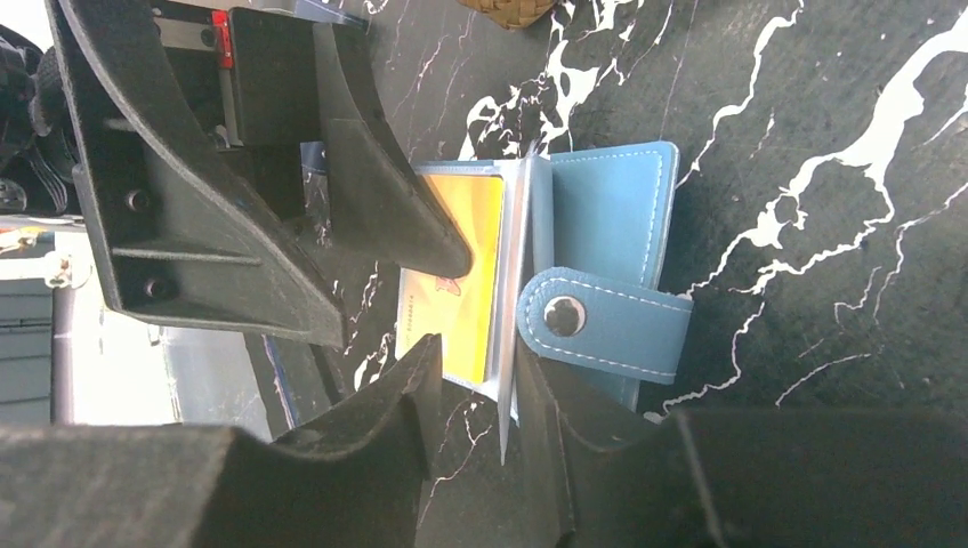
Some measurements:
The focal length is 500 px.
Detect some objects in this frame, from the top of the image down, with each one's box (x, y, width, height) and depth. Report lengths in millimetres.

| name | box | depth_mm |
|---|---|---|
| blue leather wallet | [516, 142, 176, 267] | 123 |
| yellow card | [395, 175, 108, 209] | 206 |

